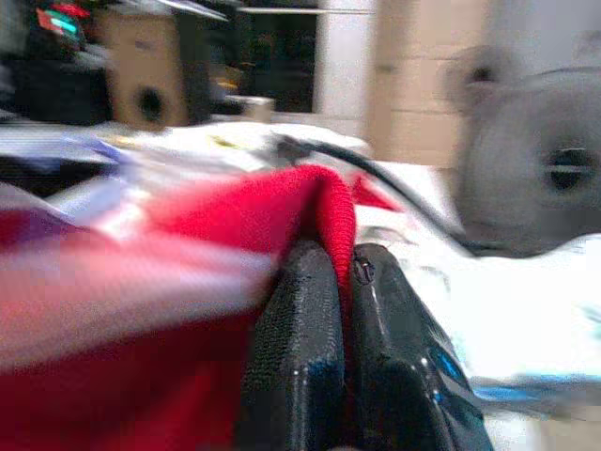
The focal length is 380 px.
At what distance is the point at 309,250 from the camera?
7.7 cm

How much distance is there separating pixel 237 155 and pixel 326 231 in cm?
31.9

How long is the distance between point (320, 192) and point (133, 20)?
3.281ft

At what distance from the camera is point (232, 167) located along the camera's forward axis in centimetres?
38.3

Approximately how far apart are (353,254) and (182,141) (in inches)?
15.12

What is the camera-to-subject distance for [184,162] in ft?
1.211

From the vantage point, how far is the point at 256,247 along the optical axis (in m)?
0.078

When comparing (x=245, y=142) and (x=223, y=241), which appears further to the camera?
(x=245, y=142)

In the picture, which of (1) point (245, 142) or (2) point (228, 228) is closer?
(2) point (228, 228)

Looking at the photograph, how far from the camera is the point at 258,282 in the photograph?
3.01 inches

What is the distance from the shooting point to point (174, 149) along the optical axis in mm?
366

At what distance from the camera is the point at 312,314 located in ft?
0.205

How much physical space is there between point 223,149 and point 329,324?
339 millimetres

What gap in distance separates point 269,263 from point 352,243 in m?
0.018

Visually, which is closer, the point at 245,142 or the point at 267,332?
the point at 267,332

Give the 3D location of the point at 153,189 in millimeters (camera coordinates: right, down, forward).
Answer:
(-149, -36, 378)

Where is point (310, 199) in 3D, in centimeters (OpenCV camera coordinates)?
(0.2, -0.6, 8.4)

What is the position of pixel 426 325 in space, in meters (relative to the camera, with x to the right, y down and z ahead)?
(0.020, 0.017, 0.063)

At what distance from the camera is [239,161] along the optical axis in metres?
0.384

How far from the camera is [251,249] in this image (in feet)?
0.255
